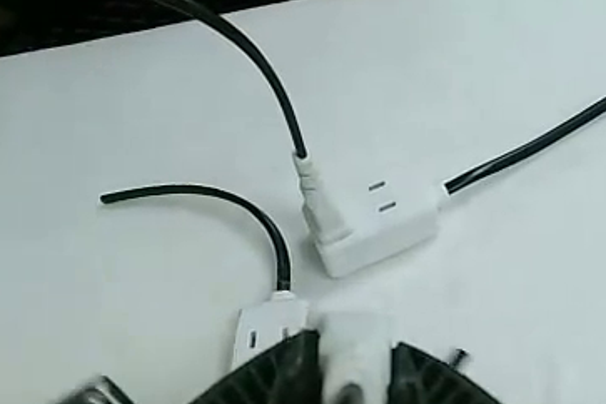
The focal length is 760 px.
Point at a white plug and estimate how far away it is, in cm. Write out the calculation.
Pixel: (366, 226)
Edge pixels: (304, 214), (423, 240)
Size in pixels = √((423 − 304)² + (240 − 214)²) = 122 px
Actual size ≈ 5.0 cm
Depth = focal length × actual size / size in pixels = 760 × 5.0 / 122 = 31.1 cm
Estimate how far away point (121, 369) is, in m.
0.298
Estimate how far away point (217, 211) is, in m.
0.335
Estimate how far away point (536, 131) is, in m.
0.322
